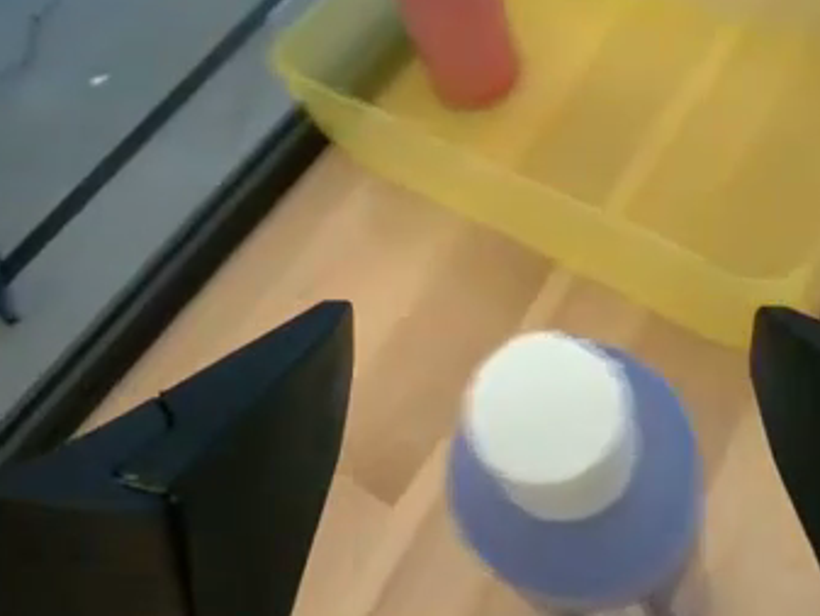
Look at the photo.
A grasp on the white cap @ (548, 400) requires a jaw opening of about 28 mm.
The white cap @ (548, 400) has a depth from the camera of 131 mm.
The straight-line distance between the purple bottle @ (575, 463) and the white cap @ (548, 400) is 11 mm.
